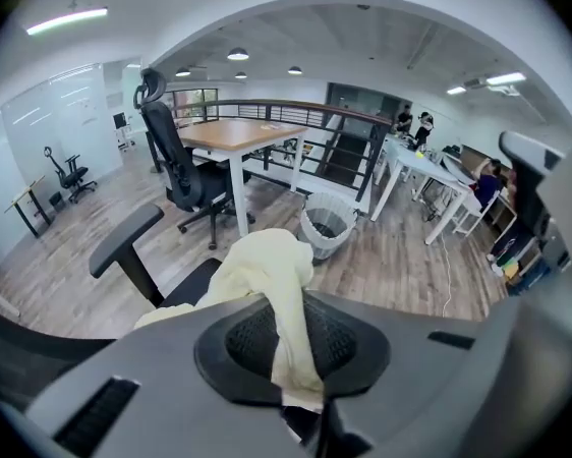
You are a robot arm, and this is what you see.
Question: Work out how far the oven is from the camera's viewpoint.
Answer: not found

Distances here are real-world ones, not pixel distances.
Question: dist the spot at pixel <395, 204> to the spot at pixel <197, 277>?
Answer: approximately 7.8 ft

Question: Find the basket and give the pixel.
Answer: <327, 225>

